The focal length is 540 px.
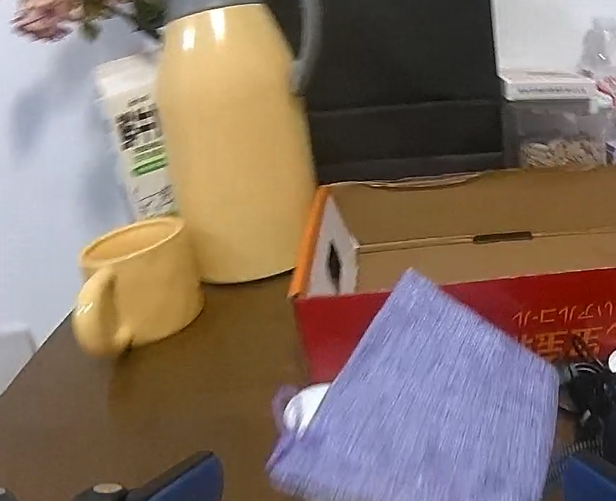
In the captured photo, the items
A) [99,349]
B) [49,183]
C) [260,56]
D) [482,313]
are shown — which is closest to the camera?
[482,313]

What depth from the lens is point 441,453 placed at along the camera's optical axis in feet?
0.60

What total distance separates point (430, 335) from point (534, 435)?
6.8 centimetres

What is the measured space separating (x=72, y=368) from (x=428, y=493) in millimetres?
341

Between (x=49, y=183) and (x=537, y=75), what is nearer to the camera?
(x=537, y=75)

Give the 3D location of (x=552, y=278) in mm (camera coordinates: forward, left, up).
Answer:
(258, -127, -13)

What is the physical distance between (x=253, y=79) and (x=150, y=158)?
180 mm

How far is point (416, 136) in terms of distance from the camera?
1.890ft

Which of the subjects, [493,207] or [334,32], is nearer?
[493,207]

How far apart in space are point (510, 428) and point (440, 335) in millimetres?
57

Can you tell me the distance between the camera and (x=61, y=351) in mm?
439

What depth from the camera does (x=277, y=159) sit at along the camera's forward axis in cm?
46.7

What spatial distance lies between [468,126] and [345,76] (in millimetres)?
146

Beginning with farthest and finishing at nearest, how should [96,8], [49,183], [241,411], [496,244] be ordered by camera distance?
[49,183] > [96,8] > [496,244] > [241,411]

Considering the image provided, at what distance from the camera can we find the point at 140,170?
1.853 feet

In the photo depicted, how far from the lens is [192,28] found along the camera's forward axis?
0.43m

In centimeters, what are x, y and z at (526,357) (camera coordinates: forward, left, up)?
(24.9, -11.0, -5.3)

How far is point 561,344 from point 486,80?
1.174 feet

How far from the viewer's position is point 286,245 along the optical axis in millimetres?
486

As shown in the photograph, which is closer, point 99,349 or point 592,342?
point 592,342

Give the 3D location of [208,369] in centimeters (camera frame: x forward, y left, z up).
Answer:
(36.8, 7.2, -8.2)

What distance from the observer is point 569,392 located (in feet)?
0.85

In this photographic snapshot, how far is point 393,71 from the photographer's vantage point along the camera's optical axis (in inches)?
22.02
